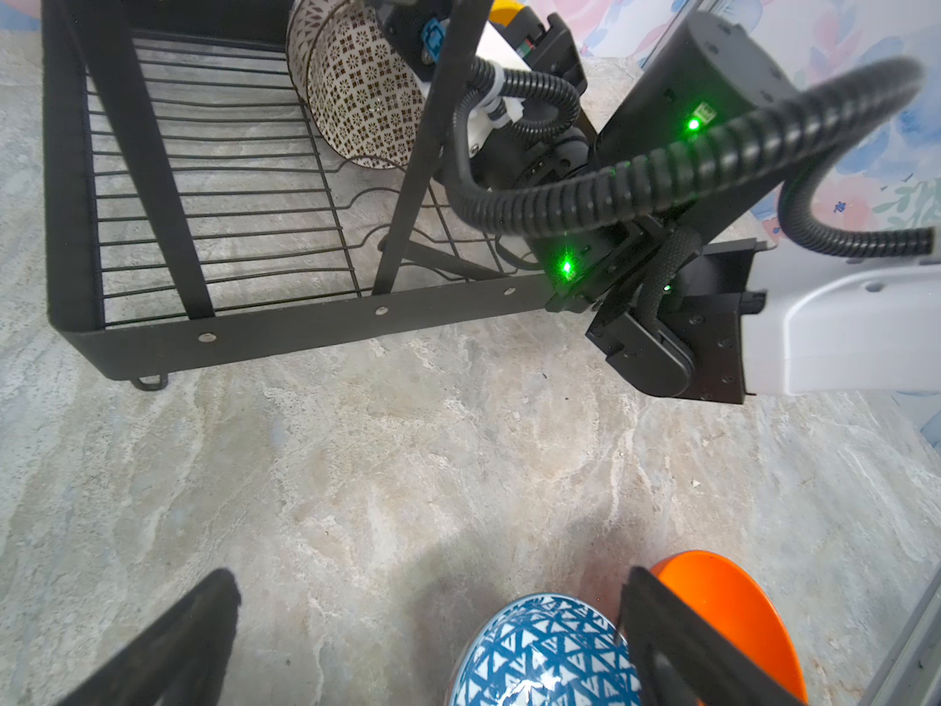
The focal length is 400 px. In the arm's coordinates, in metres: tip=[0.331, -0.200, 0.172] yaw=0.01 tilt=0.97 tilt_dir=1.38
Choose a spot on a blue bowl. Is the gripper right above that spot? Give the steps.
Blue bowl: pixel (547, 653)
Where the gripper would land: (349, 584)
Gap right in the image ~ 0.114 m
Gap up in the image ~ -0.035 m
Image right, in the arm's axes = (cos(yaw), sin(yaw)) = (cos(0.01), sin(0.01)) = (1.000, 0.010)
Image up, in the arm's axes = (-sin(yaw), cos(yaw)) = (-0.010, 1.000)
Move = gap right * image right + gap up * image up = 0.114 * (1.000, 0.010) + (-0.035) * (-0.010, 1.000) = (0.114, -0.034) m
Target = tip + move = (0.331, -0.200) + (0.114, -0.034) = (0.445, -0.234) m
Length of the move = sqrt(0.114**2 + (-0.034)**2) = 0.119 m
Lined up (within 0.02 m)? 0.119 >= 0.02, so no
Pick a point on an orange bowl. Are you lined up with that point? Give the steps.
Orange bowl: pixel (711, 584)
Where the gripper would land: (349, 584)
Gap right in the image ~ 0.229 m
Gap up in the image ~ -0.003 m
Image right, in the arm's axes = (cos(yaw), sin(yaw)) = (cos(0.01), sin(0.01)) = (1.000, 0.010)
Image up, in the arm's axes = (-sin(yaw), cos(yaw)) = (-0.010, 1.000)
Move = gap right * image right + gap up * image up = 0.229 * (1.000, 0.010) + (-0.003) * (-0.010, 1.000) = (0.229, -0.001) m
Target = tip + move = (0.331, -0.200) + (0.229, -0.001) = (0.560, -0.201) m
Length of the move = sqrt(0.229**2 + (-0.001)**2) = 0.229 m
Lined up (within 0.02 m)? 0.229 >= 0.02, so no
